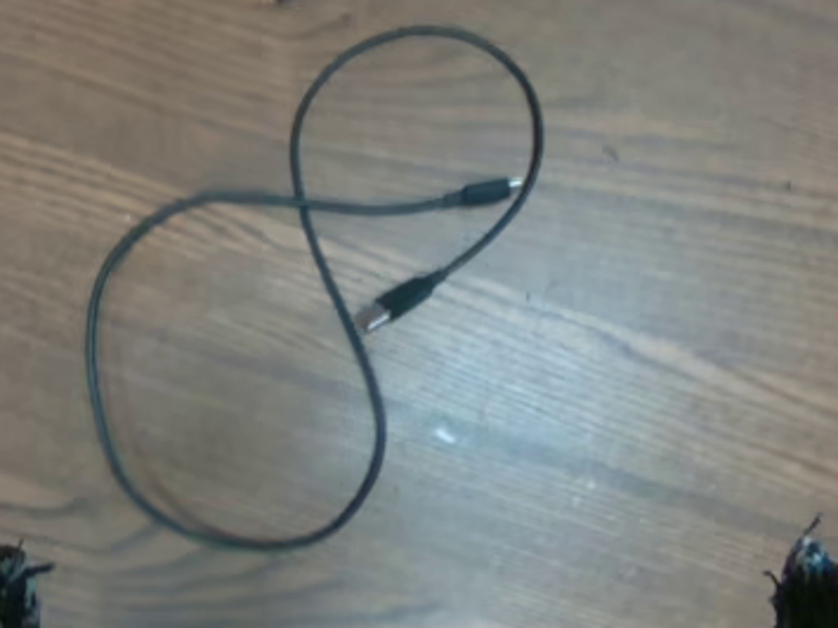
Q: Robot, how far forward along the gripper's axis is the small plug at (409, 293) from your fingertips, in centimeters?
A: 28.8cm
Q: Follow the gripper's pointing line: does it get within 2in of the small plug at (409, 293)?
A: nope
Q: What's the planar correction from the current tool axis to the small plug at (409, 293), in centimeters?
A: left by 0.3cm, down by 8.9cm
